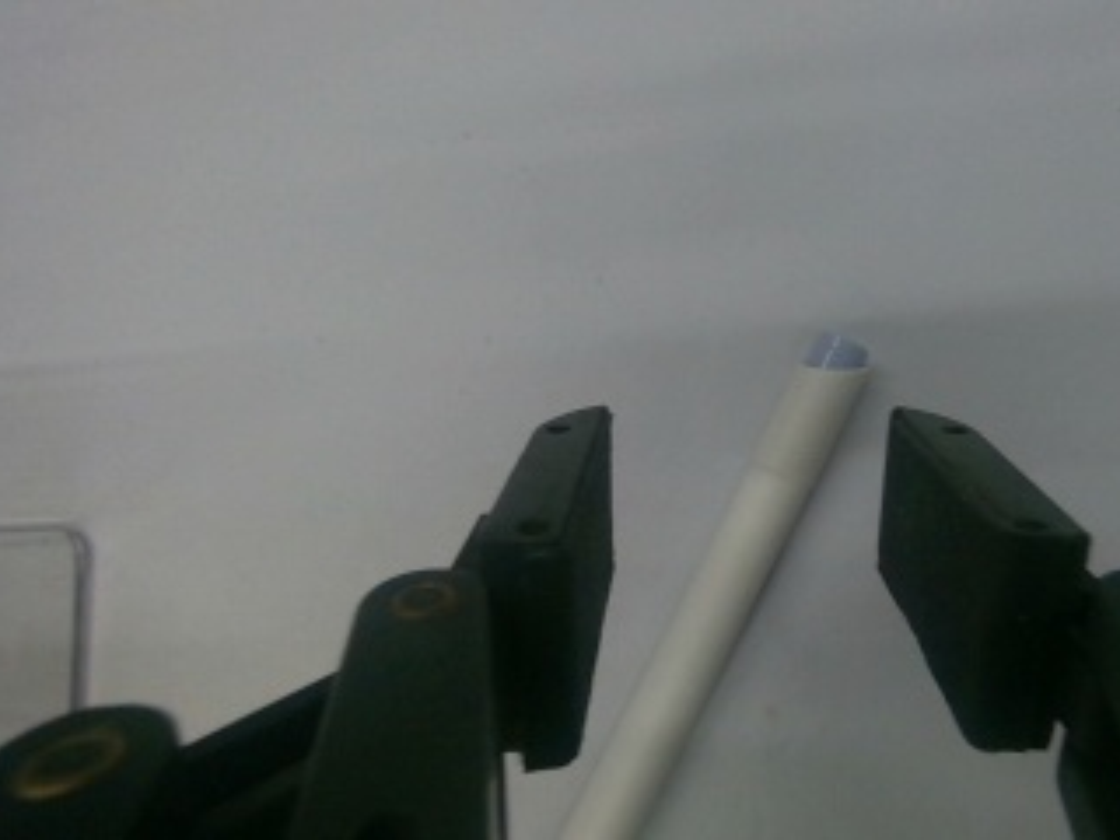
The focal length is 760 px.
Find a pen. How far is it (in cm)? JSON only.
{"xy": [750, 523], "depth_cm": 14.1}
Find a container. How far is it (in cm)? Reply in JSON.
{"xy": [33, 540], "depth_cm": 18.8}
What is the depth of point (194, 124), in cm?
18.9
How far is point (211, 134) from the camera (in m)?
0.19
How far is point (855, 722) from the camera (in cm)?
14.2
